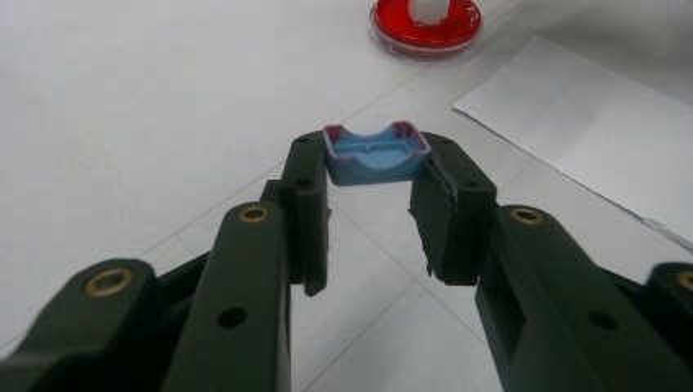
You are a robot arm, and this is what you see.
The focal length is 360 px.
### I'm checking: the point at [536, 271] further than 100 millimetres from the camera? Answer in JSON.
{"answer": false}

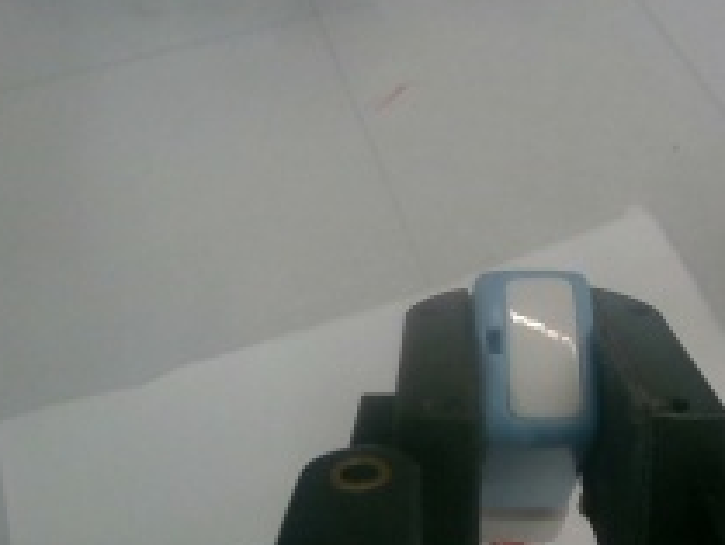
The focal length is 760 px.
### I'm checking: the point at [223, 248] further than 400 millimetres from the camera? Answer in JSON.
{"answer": false}

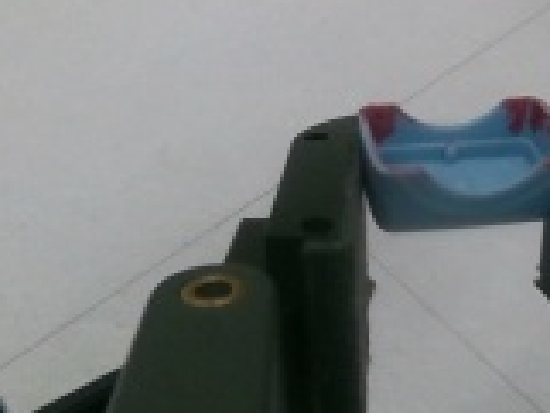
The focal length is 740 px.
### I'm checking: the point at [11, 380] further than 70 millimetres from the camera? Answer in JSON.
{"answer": true}

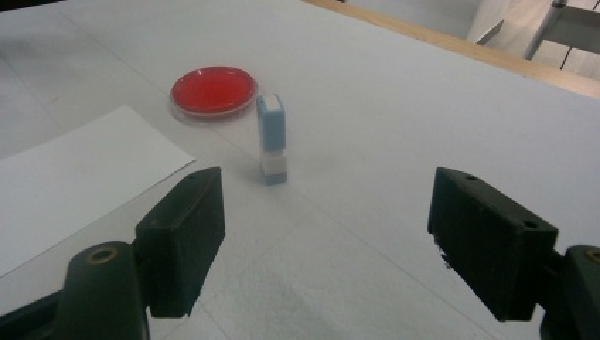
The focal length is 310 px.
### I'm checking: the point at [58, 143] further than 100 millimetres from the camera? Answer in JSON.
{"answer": true}

